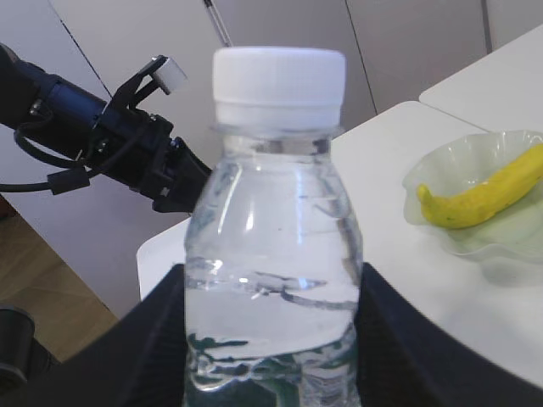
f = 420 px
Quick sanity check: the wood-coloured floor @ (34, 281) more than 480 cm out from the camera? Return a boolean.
false
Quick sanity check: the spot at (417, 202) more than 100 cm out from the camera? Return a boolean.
false
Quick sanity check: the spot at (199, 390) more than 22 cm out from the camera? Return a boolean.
false
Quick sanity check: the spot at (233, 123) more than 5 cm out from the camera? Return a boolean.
true
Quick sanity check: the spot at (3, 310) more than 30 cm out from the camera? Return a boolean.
true
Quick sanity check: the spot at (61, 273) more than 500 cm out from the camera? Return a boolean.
false
